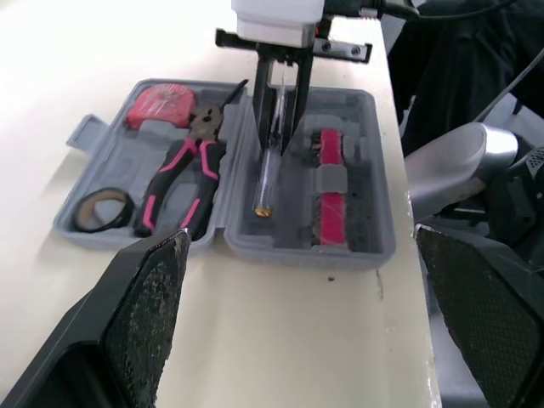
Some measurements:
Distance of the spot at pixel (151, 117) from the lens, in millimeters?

305 mm

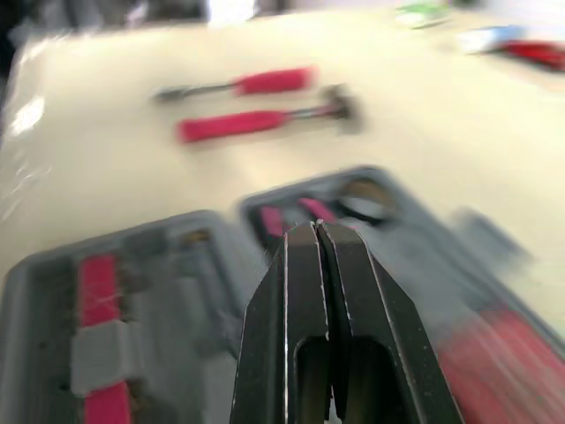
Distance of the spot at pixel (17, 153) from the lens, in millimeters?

304 mm

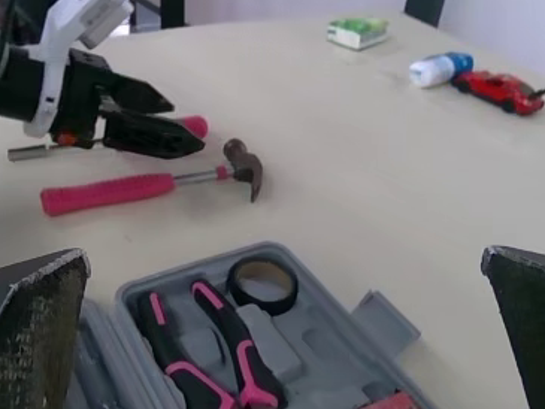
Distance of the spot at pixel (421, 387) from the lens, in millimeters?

331 mm

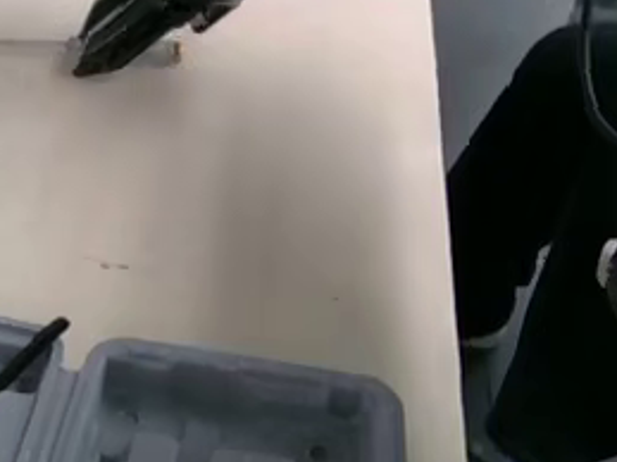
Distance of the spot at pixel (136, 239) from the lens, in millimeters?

419 mm

